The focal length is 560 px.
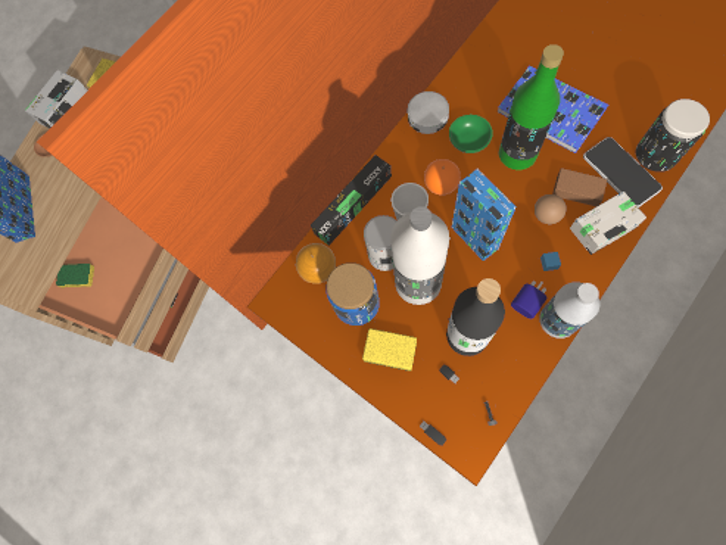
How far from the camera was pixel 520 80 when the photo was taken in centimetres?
116.8

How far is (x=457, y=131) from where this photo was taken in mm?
1151

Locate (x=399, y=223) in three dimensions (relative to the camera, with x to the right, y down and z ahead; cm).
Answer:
(5.4, -7.4, 83.7)

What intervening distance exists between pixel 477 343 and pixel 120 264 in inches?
42.49

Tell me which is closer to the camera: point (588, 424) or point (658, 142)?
point (658, 142)

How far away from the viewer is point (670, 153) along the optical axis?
1.03 meters

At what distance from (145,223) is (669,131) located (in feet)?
3.08

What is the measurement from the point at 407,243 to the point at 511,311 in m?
0.33

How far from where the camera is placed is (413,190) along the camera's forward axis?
104.0 centimetres

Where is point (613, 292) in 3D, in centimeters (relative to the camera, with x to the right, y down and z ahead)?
(77.5, 6.1, 175.9)

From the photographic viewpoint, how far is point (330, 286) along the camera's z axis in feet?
3.10

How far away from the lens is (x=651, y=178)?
108.4cm

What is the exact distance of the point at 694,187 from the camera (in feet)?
6.04

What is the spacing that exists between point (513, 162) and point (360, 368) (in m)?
0.50

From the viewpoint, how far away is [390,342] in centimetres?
100.7

